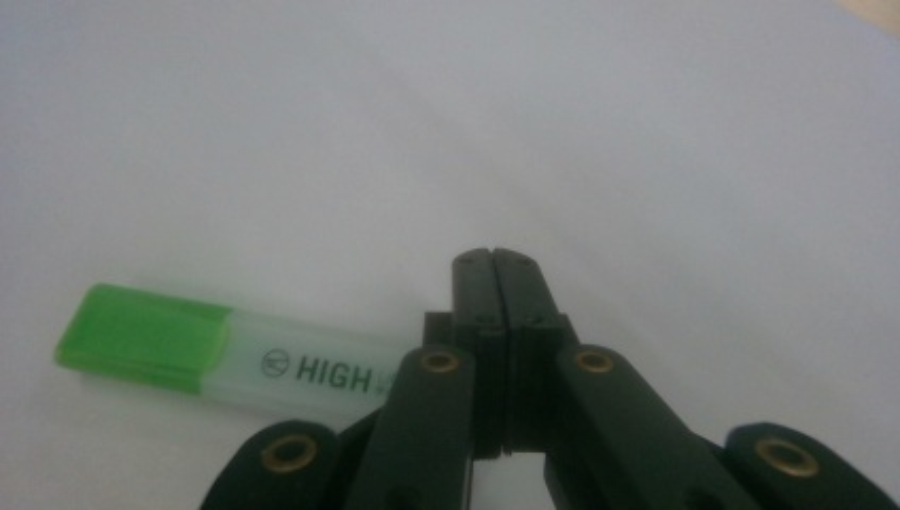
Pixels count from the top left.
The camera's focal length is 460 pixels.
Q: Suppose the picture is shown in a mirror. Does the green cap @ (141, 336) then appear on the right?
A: yes
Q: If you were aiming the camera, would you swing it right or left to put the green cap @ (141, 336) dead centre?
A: left
